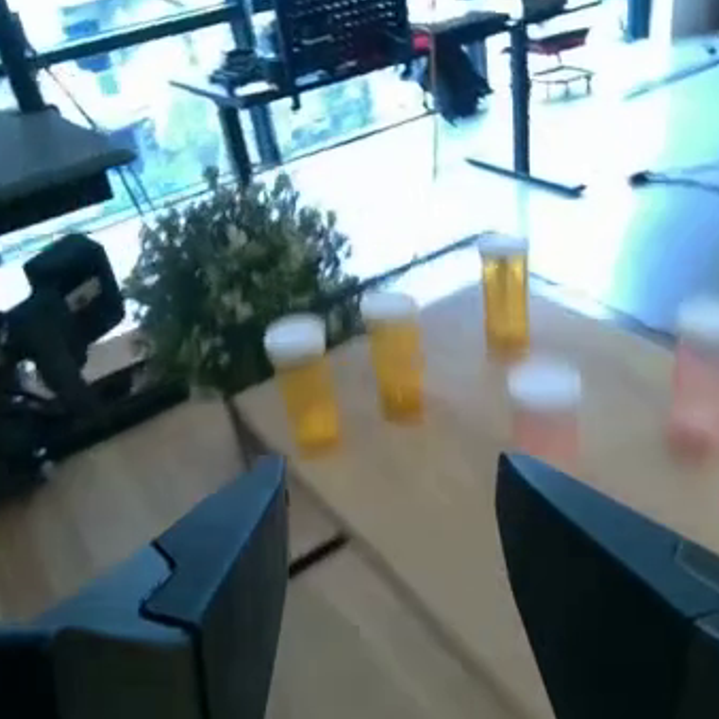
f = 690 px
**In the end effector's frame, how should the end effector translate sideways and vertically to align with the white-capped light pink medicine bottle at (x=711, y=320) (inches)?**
You'd move 5.2 in to the right and 0.9 in down.

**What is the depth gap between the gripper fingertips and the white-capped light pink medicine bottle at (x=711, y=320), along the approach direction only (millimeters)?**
Looks like 158 mm.

